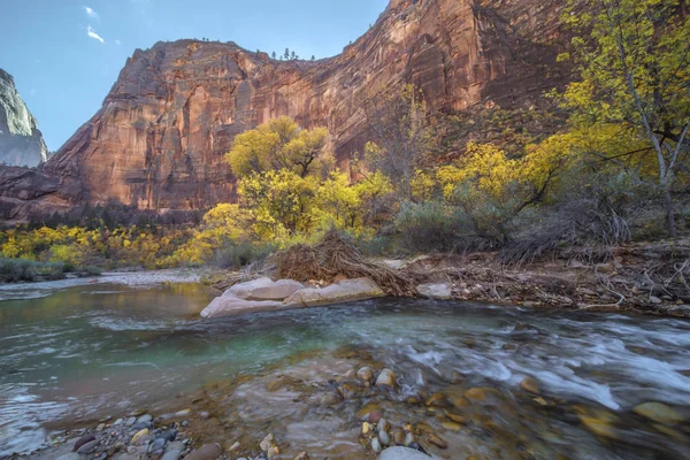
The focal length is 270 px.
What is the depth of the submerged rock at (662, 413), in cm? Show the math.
Edges: (636, 405), (683, 421)
Real span ≈ 33.1 cm
Span in pixels = sqrt((683 - 636)^2 + (421 - 405)^2) = 50 px
Depth = focal length * real span / span in pixels = 270 * 33.1 / 50 = 178.7 cm
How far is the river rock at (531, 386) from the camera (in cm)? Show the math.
Edges: (521, 380), (541, 390)
Real span ≈ 17.8 cm
Span in pixels = sqrt((541 - 521)^2 + (390 - 380)^2) = 22 px
Depth = focal length * real span / span in pixels = 270 * 17.8 / 22 = 218.5 cm
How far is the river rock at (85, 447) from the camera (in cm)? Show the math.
Edges: (79, 454), (98, 439)
Real span ≈ 13.7 cm
Span in pixels = sqrt((98 - 79)^2 + (454 - 439)^2) = 24 px
Depth = focal length * real span / span in pixels = 270 * 13.7 / 24 = 154.1 cm
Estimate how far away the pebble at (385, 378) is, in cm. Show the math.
Edges: (376, 378), (396, 378)
Real span ≈ 17.1 cm
Span in pixels = 396 - 376 = 20 px
Depth = focal length * real span / span in pixels = 270 * 17.1 / 20 = 230.8 cm
